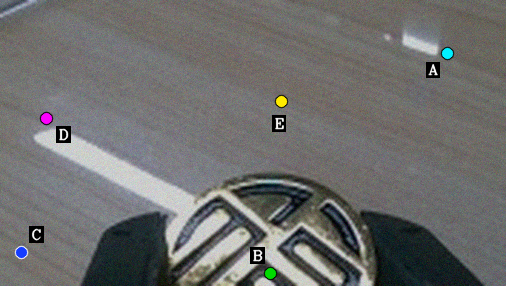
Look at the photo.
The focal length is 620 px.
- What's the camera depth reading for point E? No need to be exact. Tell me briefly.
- About 15 centimeters from the camera.
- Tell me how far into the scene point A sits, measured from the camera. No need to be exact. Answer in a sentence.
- Point A sits about 16 centimeters away.
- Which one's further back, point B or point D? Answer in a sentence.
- That's point D.
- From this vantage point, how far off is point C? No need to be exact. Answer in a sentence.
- It's 13 centimeters away.
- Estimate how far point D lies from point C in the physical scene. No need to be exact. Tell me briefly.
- 4 centimeters or so.
